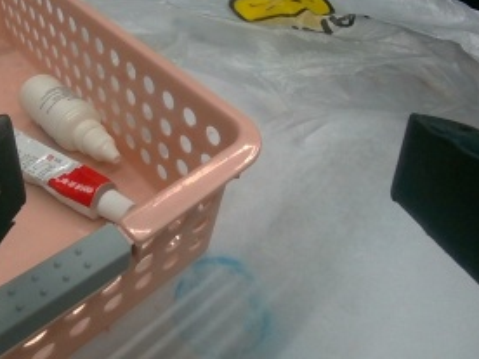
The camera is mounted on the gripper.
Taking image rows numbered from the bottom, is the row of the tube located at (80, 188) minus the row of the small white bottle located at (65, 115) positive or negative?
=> negative
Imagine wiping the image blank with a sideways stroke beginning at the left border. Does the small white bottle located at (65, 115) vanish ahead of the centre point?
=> yes
